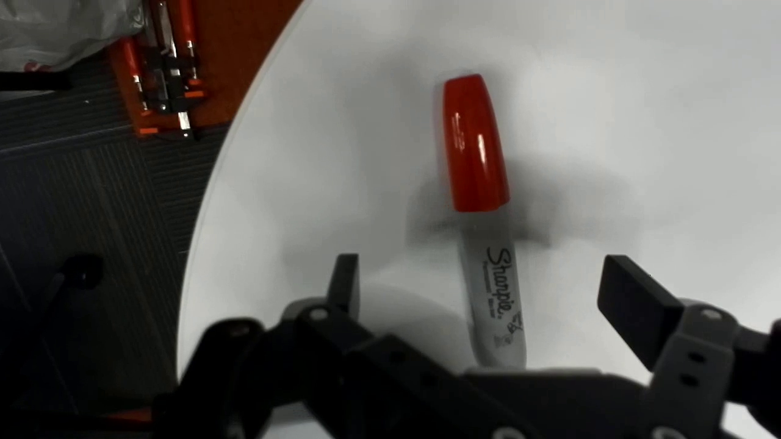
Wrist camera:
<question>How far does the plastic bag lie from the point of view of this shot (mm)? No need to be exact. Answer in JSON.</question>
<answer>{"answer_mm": 740}</answer>
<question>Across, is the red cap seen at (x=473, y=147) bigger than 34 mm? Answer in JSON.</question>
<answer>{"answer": false}</answer>
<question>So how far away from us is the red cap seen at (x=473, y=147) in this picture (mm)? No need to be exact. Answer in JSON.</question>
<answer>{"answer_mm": 167}</answer>
